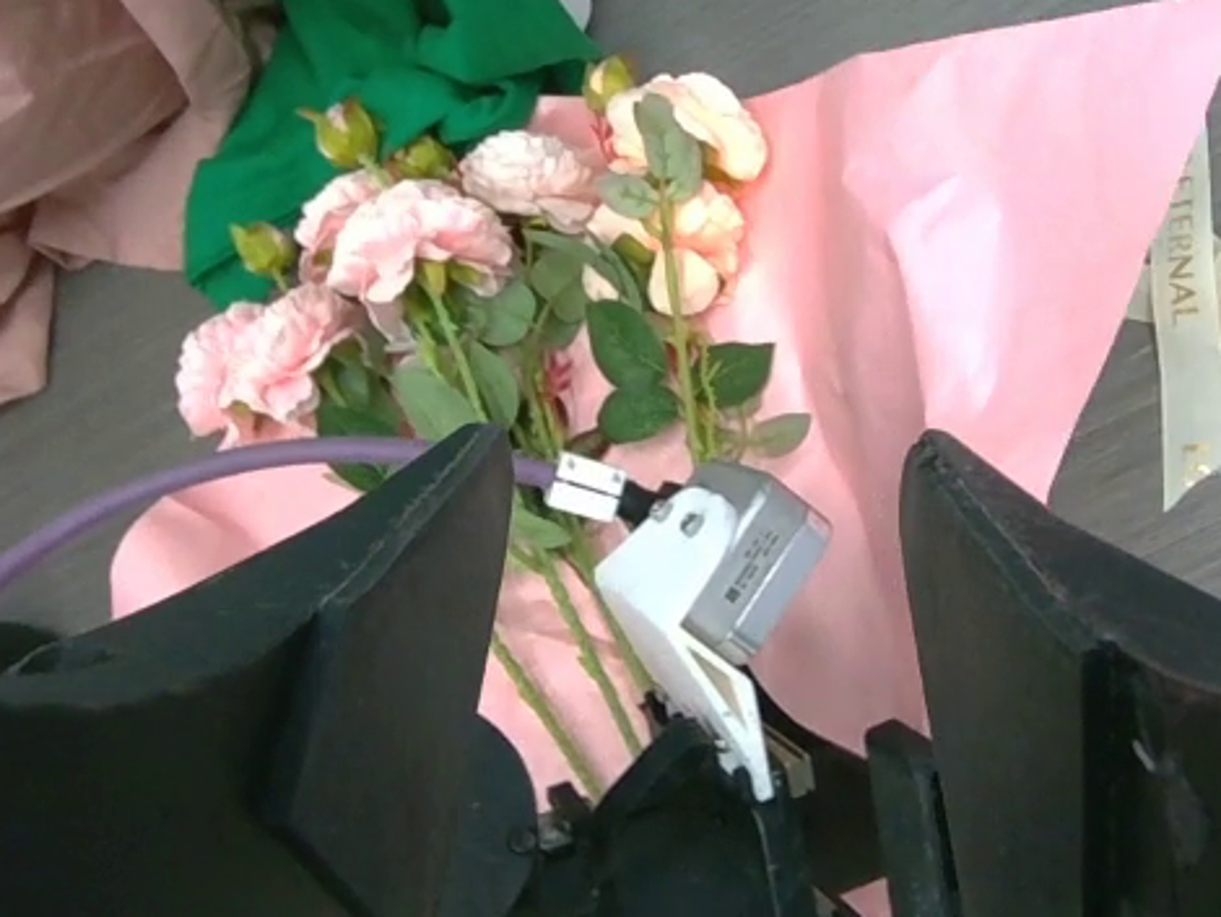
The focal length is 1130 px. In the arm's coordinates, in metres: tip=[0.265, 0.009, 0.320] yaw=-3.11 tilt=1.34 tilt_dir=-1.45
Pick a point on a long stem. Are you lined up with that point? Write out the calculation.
Long stem: at (575, 757)
Where the gripper would land if lowered straight down: (1017, 710)
Offset right in the image ~ -0.177 m
Offset up in the image ~ -0.010 m
Image right, in the arm's axes = (cos(yaw), sin(yaw)) = (cos(-3.11), sin(-3.11)) = (-1.000, -0.032)
Image up, in the arm's axes = (-sin(yaw), cos(yaw)) = (0.032, -1.000)
Move = offset right * image right + offset up * image up = -0.177 * (-1.000, -0.032) + (-0.010) * (0.032, -1.000) = (0.177, 0.016) m
Target = tip + move = (0.265, 0.009) + (0.177, 0.016) = (0.442, 0.025) m
Distance to move = sqrt(0.177**2 + 0.016**2) = 0.178 m
Lined up (within 0.02 m)? 0.178 >= 0.02, so no
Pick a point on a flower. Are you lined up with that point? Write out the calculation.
Flower: at (523, 172)
Where the gripper would land if lowered straight down: (1017, 710)
Offset right in the image ~ -0.181 m
Offset up in the image ~ 0.230 m
Image right, in the arm's axes = (cos(yaw), sin(yaw)) = (cos(-3.11), sin(-3.11)) = (-1.000, -0.032)
Image up, in the arm's axes = (-sin(yaw), cos(yaw)) = (0.032, -1.000)
Move = offset right * image right + offset up * image up = -0.181 * (-1.000, -0.032) + 0.230 * (0.032, -1.000) = (0.188, -0.224) m
Target = tip + move = (0.265, 0.009) + (0.188, -0.224) = (0.453, -0.215) m
Distance to move = sqrt(0.188**2 + (-0.224)**2) = 0.292 m
Lined up (within 0.02 m)? 0.292 >= 0.02, so no
